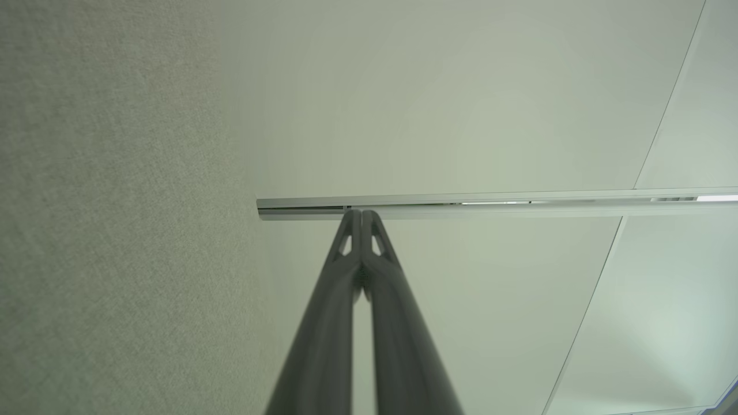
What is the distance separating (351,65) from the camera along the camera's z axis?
60.5 centimetres

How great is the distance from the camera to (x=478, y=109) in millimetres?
641

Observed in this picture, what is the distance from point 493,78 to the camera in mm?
615

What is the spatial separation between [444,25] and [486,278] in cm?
68.1

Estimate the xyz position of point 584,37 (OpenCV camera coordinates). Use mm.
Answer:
(455, -342, 577)

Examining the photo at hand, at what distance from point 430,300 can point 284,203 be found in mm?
526

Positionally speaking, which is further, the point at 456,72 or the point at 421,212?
the point at 421,212

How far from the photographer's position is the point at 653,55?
1.923 feet

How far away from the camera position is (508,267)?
0.83 metres

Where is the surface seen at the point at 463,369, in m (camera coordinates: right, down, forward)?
(0.335, 0.600, 0.985)

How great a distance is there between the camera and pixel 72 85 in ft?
0.48

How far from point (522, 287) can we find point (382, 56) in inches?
30.28

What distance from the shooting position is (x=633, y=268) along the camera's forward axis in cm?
81.6

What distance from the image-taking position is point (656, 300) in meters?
0.84

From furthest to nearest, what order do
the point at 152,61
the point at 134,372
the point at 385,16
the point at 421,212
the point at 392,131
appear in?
the point at 421,212 > the point at 392,131 > the point at 385,16 > the point at 152,61 > the point at 134,372

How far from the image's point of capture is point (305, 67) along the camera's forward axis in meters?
0.60

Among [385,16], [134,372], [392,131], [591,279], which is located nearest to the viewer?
[134,372]

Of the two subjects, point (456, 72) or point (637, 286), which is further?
point (637, 286)

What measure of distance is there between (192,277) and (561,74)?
0.76 m

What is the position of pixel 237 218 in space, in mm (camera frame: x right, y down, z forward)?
(-155, 23, 334)

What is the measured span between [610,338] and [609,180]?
23.27 inches

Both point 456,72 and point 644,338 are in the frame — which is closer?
point 456,72

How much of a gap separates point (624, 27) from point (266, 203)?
895 mm
